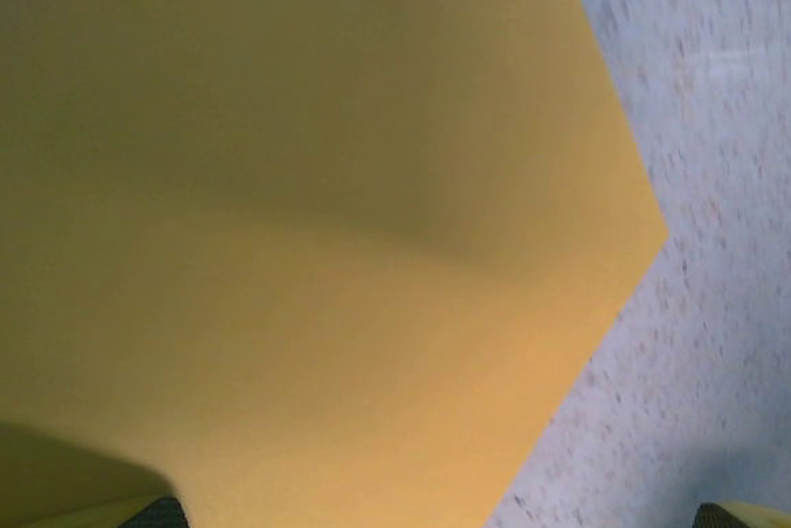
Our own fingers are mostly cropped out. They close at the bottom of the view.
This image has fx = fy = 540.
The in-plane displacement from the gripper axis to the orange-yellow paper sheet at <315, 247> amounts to 0.023 m left and 0.041 m up.
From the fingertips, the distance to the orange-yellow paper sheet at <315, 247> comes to 0.055 m.
